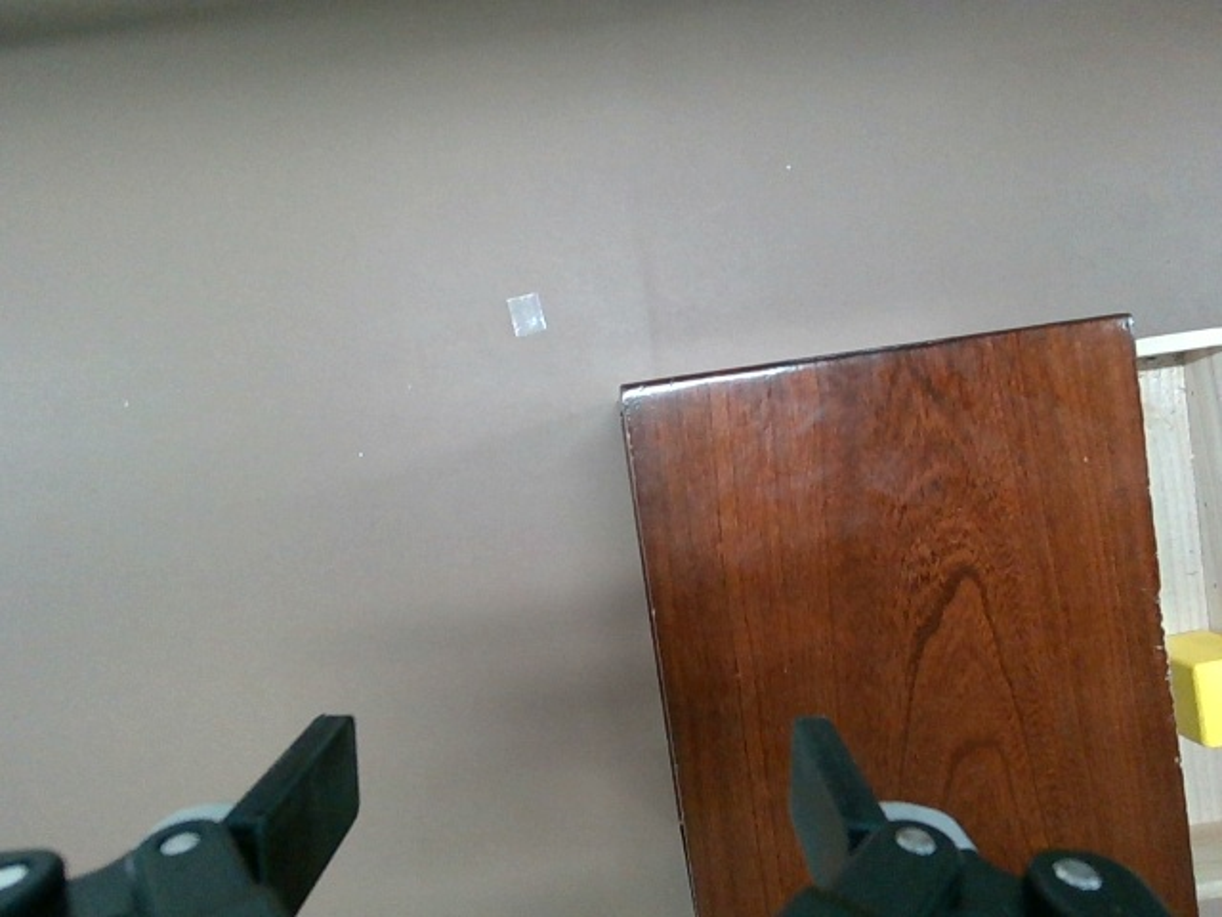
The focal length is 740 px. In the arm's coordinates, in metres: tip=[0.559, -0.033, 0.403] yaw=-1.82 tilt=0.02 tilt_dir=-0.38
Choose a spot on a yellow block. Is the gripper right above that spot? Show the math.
Yellow block: pixel (1194, 650)
Going straight down, the gripper lands at: (603, 509)
Gap right in the picture ≈ 0.352 m
Gap up in the picture ≈ -0.073 m
Picture right, in the arm's axes = (cos(yaw), sin(yaw)) = (cos(-1.82), sin(-1.82)) = (-0.247, -0.969)
Picture up, in the arm's axes = (-sin(yaw), cos(yaw)) = (0.969, -0.247)
Move = gap right × picture right + gap up × picture up = 0.352 × (-0.247, -0.969) + (-0.073) × (0.969, -0.247) = (-0.158, -0.323) m
Target = tip + move = (0.559, -0.033) + (-0.158, -0.323) = (0.401, -0.356) m
Length of the move = √((-0.158)² + (-0.323)²) = 0.360 m
Lined up (within 0.02 m)? 0.360 ≥ 0.02, so no
